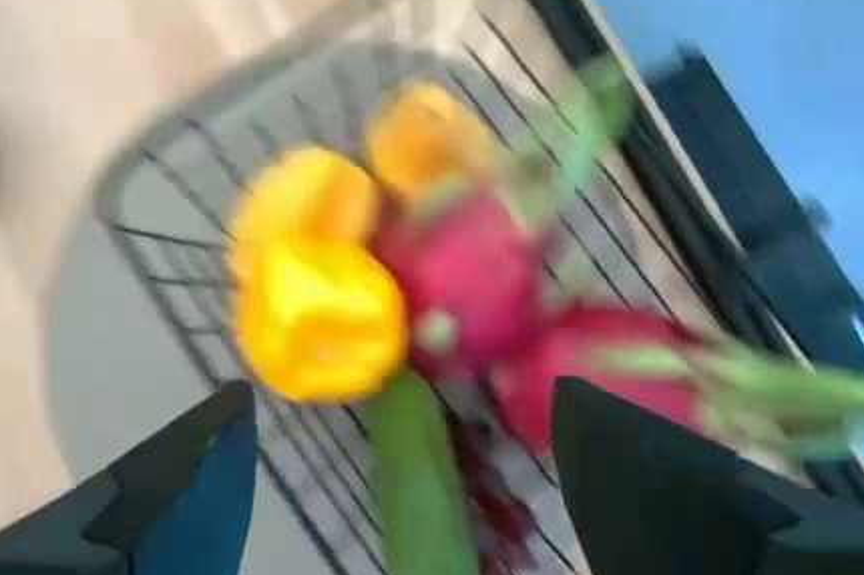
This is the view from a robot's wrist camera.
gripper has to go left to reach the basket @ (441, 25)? No.
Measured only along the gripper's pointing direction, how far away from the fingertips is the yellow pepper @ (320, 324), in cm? 16.7cm.
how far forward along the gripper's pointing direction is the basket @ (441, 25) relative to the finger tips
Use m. 0.361m.
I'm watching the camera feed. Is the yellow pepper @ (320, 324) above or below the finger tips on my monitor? Above.
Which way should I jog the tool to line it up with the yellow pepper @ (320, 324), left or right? Left.
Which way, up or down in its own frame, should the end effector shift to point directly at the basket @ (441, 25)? Up.
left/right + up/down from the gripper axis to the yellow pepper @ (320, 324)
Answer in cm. Left: 2.1cm, down: 5.4cm.
